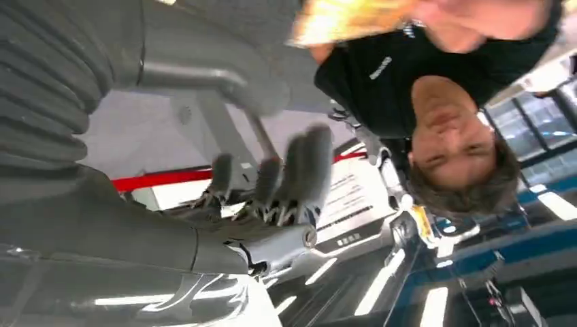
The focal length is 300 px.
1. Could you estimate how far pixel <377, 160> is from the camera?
1711mm
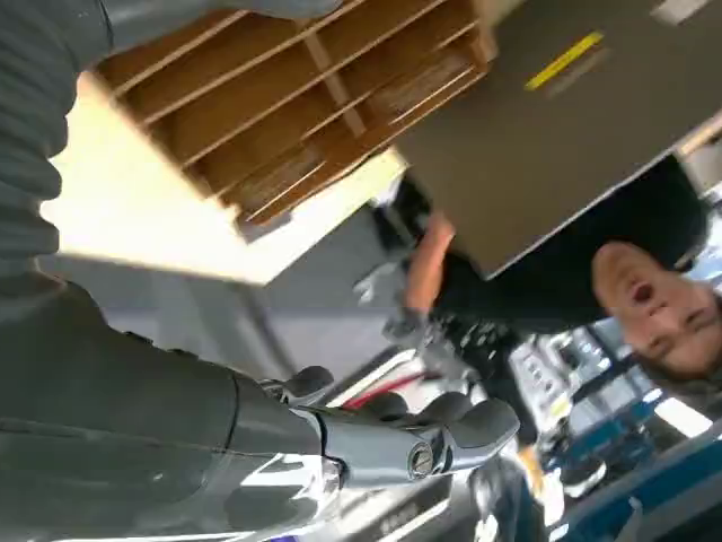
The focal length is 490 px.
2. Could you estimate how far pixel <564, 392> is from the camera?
2038mm
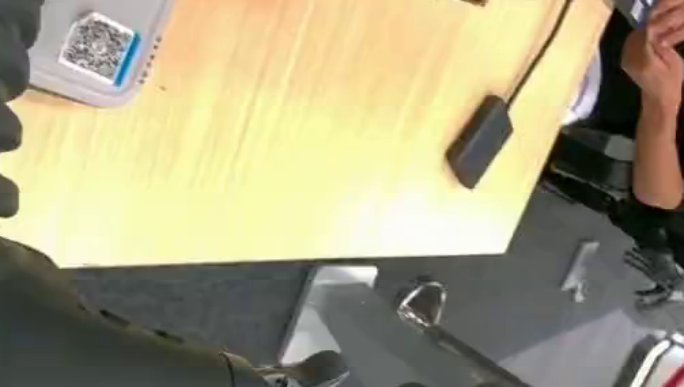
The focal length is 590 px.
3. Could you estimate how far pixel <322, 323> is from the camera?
1724mm
